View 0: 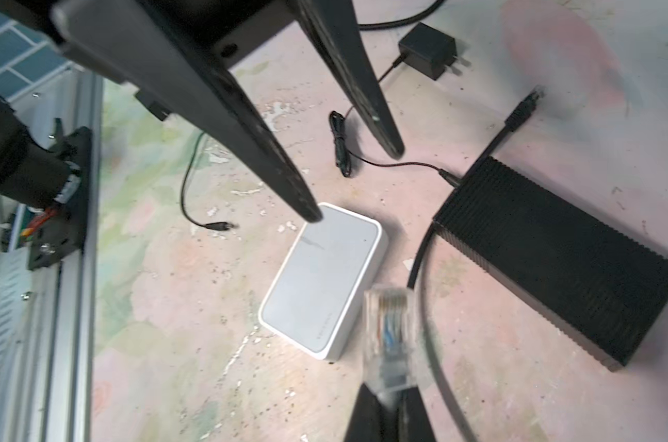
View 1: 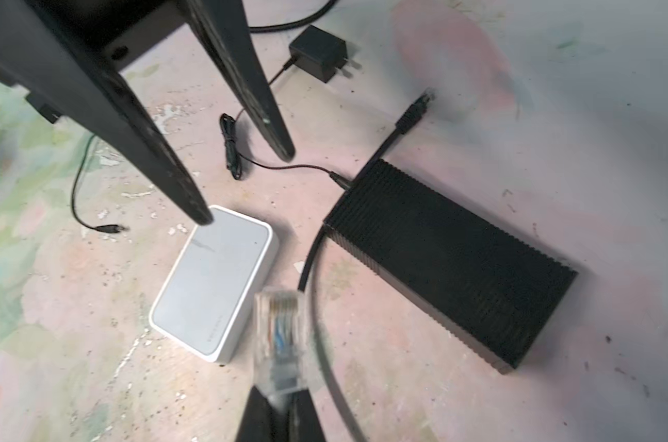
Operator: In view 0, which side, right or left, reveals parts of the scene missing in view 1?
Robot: left
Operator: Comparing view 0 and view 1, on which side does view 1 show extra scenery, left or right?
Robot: right
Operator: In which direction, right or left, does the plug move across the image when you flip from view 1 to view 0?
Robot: right
